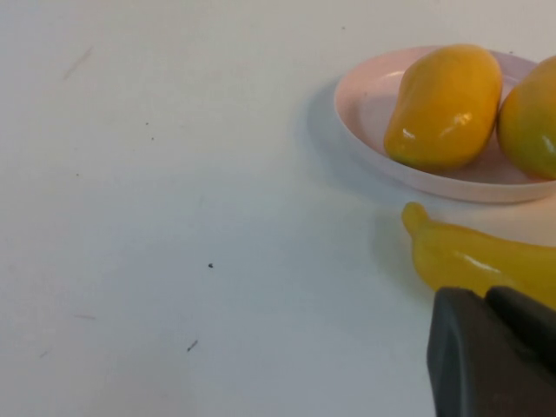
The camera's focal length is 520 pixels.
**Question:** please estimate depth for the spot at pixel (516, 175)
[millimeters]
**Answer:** 330 millimeters from the camera.

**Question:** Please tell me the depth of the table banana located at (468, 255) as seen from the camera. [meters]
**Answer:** Looks like 0.244 meters.

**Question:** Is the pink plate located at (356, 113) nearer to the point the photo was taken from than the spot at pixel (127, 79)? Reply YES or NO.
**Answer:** YES

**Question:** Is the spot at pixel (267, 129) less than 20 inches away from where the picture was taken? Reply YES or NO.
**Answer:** YES

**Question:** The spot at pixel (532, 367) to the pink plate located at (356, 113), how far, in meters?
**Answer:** approx 0.329 meters

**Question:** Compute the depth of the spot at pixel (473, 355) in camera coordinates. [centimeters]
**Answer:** 8.1 centimeters from the camera.

